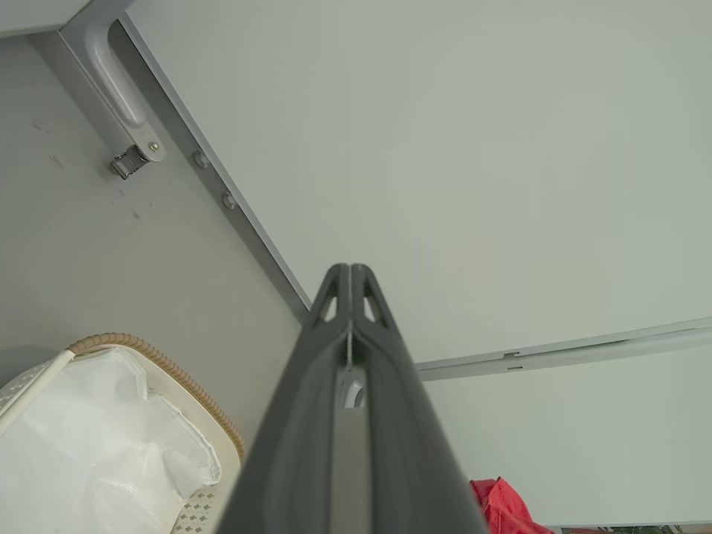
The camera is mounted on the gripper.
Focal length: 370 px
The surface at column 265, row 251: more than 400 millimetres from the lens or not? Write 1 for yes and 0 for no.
1
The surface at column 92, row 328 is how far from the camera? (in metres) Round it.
I'd say 0.47 metres.
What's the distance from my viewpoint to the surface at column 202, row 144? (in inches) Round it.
It's roughly 26 inches from the lens.
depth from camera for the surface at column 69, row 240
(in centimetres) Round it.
Its depth is about 46 centimetres.
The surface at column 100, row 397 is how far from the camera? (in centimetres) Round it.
Approximately 39 centimetres.
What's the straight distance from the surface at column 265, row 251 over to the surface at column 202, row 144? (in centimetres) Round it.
Close to 30 centimetres.
